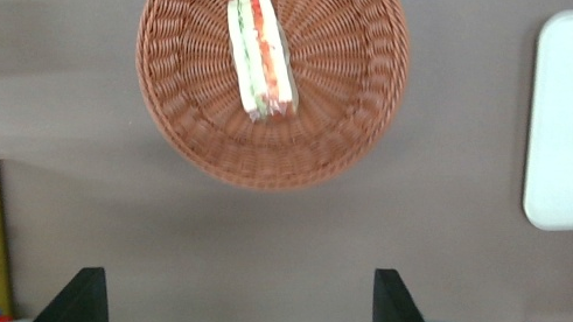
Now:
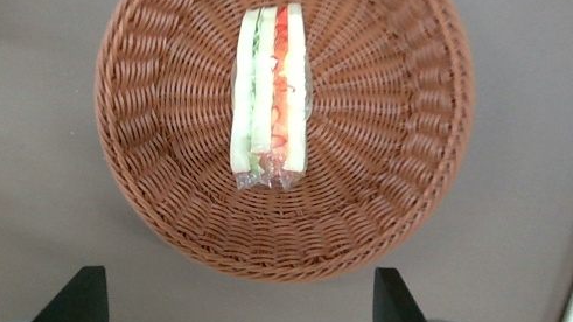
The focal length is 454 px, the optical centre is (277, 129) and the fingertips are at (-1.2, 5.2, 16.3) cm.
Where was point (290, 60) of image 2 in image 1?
[266, 28]
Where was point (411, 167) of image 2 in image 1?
[377, 81]
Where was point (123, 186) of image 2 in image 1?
[176, 147]
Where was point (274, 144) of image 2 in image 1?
[269, 87]
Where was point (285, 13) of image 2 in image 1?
out of view
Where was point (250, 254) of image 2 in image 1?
[278, 173]
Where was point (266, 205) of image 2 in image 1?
[281, 136]
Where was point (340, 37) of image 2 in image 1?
[301, 2]
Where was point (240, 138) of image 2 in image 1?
[246, 88]
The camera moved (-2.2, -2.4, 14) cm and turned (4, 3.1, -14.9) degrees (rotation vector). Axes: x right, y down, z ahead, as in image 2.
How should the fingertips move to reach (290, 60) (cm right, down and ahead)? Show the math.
Same point in image 1: (266, 28)
Lens distortion: small
Corrected for the turn = (266, 28) rotated by (-4, -3.1, 14.9) degrees = (264, 58)
Parallax in x = 264 − 290 = -26 px
Pixels from centre = 264 − 277 = -13 px
Depth = (focal length × move right − pixels from centre × move ahead) / parallax = (454 × (-2.2) − (-13) × 14) / (-26) = (-998.8 − (-182)) / (-26) = -816.8 / (-26) = 31.4 cm
Right of the camera = (x − centre x) × depth / focal length = (290 − 277) × 31.4 / 454 = 0.9 cm
Down from the camera = (y − centre y) × depth / focal length = (60 − 129) × 31.4 / 454 = -4.8 cm
Offset = (right, down, depth) − fingertips = (0.9, -4.8, 31.4) − (-1.2, 5.2, 16.3) = (2.1, -10.0, 15.1) cm
Is that point where the fingertips would close? no
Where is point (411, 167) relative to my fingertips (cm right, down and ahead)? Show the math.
Same point in image 1: (377, 81)
Lens distortion: small
Corrected for the turn = (377, 81) rotated by (-4, -3.1, 14.9) degrees = (356, 137)
Parallax in x = 356 − 411 = -55 px
Pixels from centre = 356 − 277 = 79 px
Depth = (focal length × move right − pixels from centre × move ahead) / parallax = (454 × (-2.2) − 79 × 14) / (-55) = (-998.8 − 1106) / (-55) = -2104.8 / (-55) = 38.3 cm
Right of the camera = (x − centre x) × depth / focal length = (411 − 277) × 38.3 / 454 = 11.3 cm
Down from the camera = (y − centre y) × depth / focal length = (167 − 129) × 38.3 / 454 = 3.2 cm
Offset = (right, down, depth) − fingertips = (11.3, 3.2, 38.3) − (-1.2, 5.2, 16.3) = (12.5, -2.0, 22.0) cm
Is that point where the fingertips would close? no
